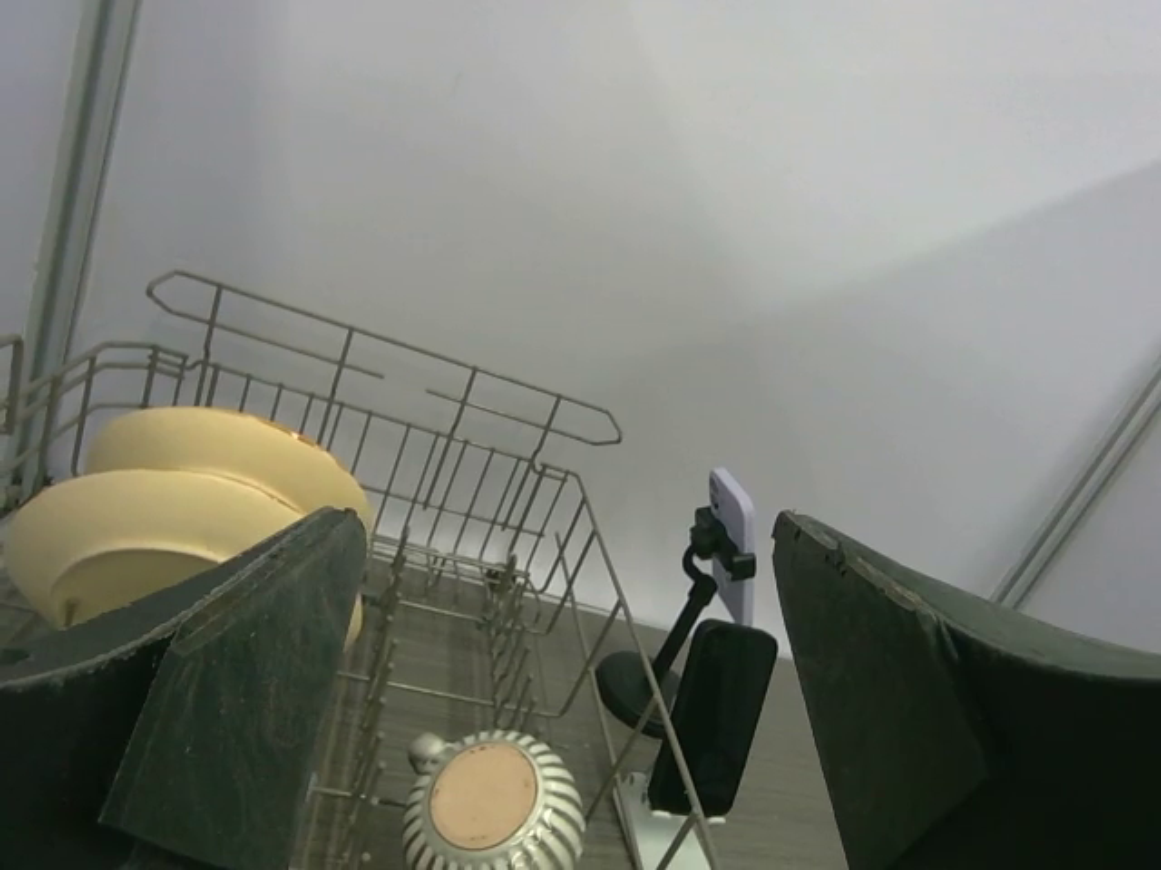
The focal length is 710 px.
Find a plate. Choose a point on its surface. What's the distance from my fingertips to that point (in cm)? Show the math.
Where the fingertips would meet: pixel (565, 526), depth ≈ 14.9 cm
Plate: pixel (236, 444), depth ≈ 44.9 cm
Ahead = object depth − fingertip depth = 44.9 − 14.9 = 30.0 cm
Right of the fingertips ≈ -21.6 cm
Down from the fingertips ≈ -1.4 cm
Total distance = √(ahead² + right² + down²) = √(30.0² + (-21.6)² + (-1.4)²) = 37.0 cm
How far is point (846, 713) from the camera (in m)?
0.111
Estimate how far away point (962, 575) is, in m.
0.958
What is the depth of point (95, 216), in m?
0.611
